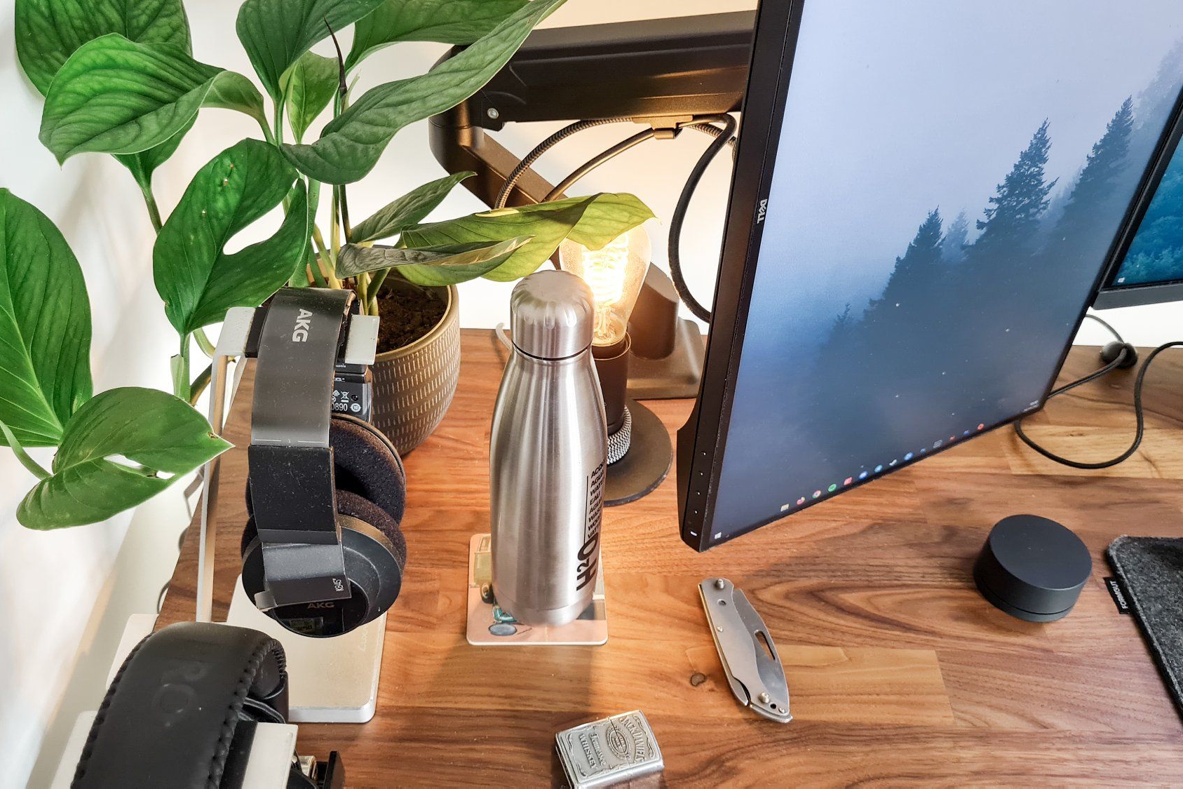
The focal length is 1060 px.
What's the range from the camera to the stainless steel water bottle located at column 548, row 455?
659mm
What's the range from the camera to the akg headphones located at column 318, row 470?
542mm
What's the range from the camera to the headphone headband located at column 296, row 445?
535mm
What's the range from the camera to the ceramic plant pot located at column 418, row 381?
827mm
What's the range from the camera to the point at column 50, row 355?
662mm
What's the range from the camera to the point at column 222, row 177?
724mm
